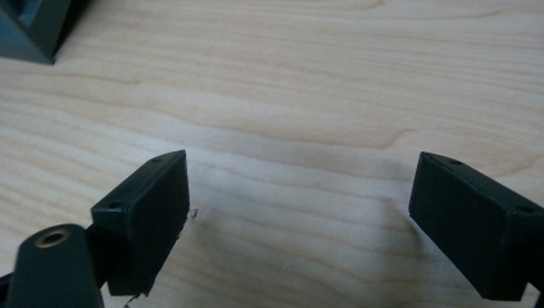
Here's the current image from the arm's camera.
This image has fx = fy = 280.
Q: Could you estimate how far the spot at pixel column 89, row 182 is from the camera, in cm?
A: 11.7 cm.
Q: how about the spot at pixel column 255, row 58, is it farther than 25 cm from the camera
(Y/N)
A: N.
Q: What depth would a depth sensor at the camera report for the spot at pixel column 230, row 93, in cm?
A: 13.9 cm.
